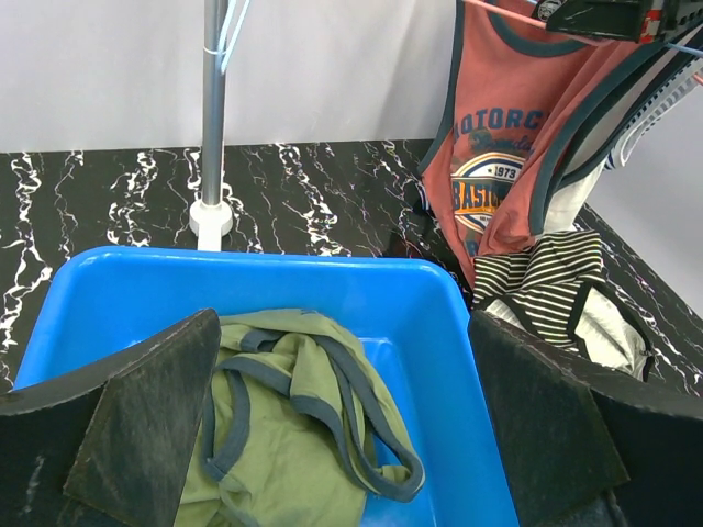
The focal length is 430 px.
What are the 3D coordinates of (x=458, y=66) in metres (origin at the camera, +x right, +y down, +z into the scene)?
(0.153, -0.292, 0.617)

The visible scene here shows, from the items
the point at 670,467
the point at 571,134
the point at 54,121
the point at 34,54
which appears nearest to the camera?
the point at 670,467

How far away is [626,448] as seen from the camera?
0.218 ft

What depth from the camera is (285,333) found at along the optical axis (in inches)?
17.66

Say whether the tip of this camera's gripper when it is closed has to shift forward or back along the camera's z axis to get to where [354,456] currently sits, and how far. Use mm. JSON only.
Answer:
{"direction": "forward", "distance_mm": 238}

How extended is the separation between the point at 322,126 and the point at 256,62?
17.7 cm

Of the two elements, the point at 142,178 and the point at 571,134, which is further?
the point at 142,178

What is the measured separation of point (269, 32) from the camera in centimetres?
62.5

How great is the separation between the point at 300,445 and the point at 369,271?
19.0 centimetres

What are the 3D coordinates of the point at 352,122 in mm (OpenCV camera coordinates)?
(-2, -275, 811)

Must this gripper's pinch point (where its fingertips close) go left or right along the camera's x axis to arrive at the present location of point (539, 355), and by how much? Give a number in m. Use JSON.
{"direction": "right", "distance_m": 0.046}

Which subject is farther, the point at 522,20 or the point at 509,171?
the point at 509,171

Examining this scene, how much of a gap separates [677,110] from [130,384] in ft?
3.139

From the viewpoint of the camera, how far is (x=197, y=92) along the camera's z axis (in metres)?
0.656

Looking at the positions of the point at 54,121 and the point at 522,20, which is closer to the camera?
the point at 522,20

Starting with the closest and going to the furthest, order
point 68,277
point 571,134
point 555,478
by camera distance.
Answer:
point 555,478, point 68,277, point 571,134

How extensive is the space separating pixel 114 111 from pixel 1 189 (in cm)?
18.5

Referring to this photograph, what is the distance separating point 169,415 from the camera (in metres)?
0.107

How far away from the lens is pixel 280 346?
446 millimetres

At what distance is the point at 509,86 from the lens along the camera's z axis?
1.824ft

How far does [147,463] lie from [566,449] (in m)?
0.091

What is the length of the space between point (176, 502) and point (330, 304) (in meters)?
0.386

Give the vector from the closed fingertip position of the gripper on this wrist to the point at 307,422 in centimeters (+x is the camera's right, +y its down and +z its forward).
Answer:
(-4.2, 12.7, 25.5)

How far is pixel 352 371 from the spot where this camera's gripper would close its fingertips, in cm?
29.0

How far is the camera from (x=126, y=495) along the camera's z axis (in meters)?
0.088

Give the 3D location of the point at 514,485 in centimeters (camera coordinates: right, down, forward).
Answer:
(4.3, 5.8, 11.2)

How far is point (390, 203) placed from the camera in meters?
0.747
